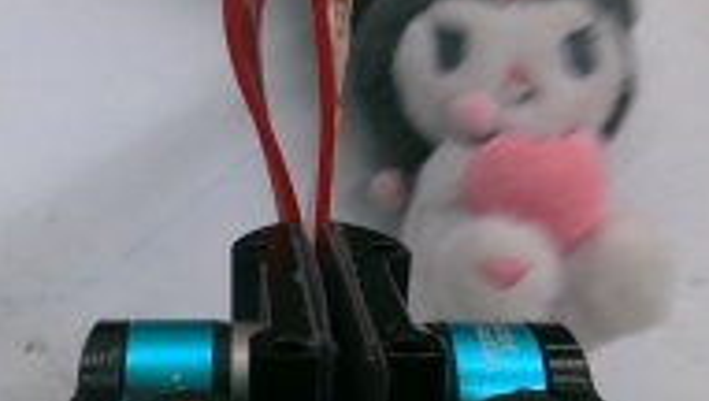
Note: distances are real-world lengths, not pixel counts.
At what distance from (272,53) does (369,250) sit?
0.130 meters

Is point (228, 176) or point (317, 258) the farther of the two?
point (228, 176)

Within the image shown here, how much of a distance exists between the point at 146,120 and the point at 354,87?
55mm

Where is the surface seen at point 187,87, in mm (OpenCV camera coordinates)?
(-46, -31, 216)

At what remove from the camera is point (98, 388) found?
80 millimetres

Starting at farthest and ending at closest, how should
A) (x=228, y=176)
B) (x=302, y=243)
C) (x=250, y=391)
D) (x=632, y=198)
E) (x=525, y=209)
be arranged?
(x=632, y=198)
(x=228, y=176)
(x=525, y=209)
(x=302, y=243)
(x=250, y=391)

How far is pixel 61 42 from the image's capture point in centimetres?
21.2

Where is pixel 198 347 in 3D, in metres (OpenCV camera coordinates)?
(-0.017, 0.015, 0.083)

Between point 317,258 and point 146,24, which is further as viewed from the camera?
point 146,24

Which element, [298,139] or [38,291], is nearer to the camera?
[38,291]

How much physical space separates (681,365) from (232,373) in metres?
0.168

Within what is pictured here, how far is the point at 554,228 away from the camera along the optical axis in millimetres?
164

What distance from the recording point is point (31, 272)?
0.179m

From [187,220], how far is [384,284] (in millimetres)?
110

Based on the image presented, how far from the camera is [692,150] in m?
0.257

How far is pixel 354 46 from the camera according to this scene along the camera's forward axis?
201mm

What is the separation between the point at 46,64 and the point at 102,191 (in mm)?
41

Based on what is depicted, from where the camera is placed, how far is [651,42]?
27.5cm

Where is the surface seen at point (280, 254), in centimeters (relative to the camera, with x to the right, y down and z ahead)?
(-1.0, 0.7, 10.9)

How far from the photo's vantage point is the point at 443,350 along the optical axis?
0.082 metres

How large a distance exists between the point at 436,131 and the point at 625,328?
0.056 m

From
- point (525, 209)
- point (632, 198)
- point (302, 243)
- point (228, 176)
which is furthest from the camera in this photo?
point (632, 198)

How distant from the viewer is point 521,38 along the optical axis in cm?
18.4
